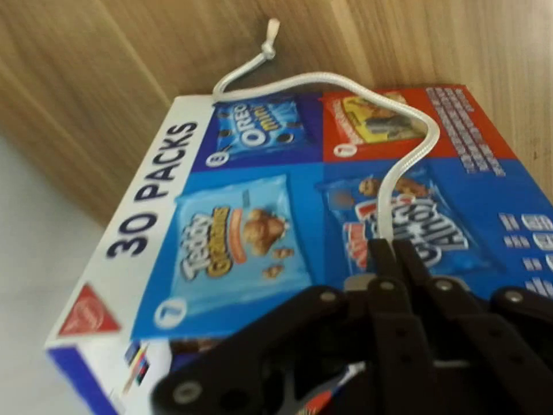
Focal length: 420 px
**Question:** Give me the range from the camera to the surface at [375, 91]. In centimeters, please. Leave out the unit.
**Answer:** 32.8

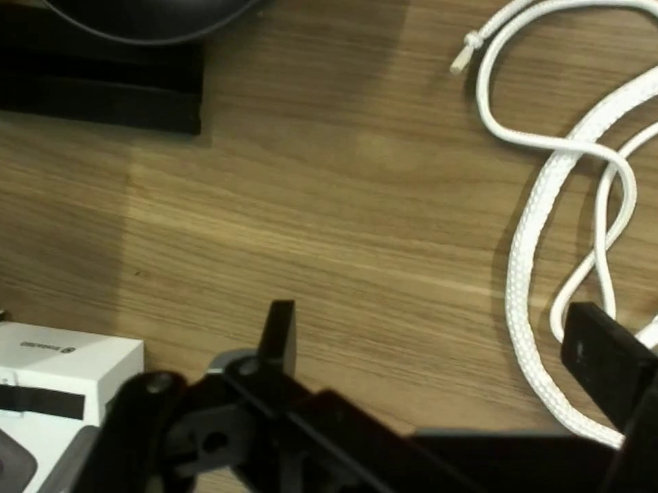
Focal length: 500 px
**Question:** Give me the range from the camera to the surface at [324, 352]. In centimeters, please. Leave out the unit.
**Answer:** 35.4

